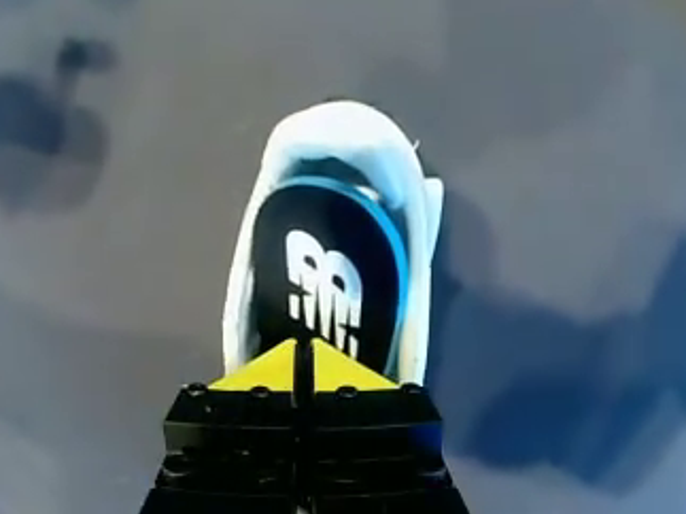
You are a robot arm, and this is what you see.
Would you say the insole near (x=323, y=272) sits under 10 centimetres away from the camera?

no

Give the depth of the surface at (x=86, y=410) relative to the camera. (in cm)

26.2 centimetres

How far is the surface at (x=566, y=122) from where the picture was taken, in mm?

233 millimetres

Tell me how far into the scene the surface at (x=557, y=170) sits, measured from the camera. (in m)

0.235 metres

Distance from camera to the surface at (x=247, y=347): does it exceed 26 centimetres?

no

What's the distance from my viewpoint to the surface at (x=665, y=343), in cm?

23.5 centimetres

